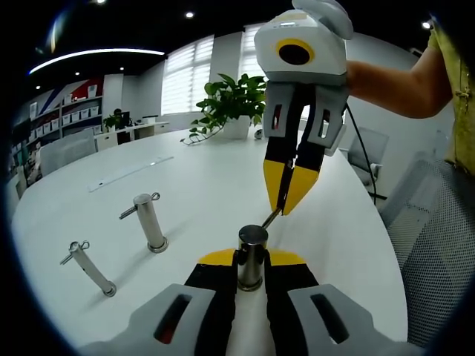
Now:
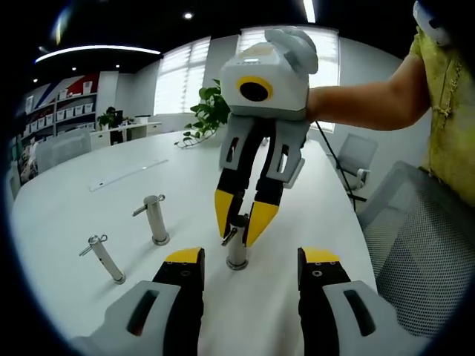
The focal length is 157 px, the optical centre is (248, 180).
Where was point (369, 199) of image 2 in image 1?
[390, 194]
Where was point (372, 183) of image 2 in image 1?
[384, 178]
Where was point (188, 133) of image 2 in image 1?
[195, 129]
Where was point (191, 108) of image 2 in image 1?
[197, 104]
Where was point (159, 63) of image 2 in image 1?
[163, 64]
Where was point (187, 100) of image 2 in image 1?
[194, 99]
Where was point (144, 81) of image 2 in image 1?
[149, 83]
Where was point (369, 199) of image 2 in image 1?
[391, 194]
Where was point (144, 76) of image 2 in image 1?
[149, 77]
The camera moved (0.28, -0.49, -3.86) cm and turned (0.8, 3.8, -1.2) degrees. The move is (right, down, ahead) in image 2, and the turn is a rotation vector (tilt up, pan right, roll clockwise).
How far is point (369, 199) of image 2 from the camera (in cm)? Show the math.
In image 1: (391, 194)
Lens distortion: too large to triangulate
Depth by eye ≈ 27.3 cm
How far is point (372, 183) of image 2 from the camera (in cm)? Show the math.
In image 1: (384, 178)
Lens distortion: too large to triangulate
Depth by eye ≈ 184.8 cm
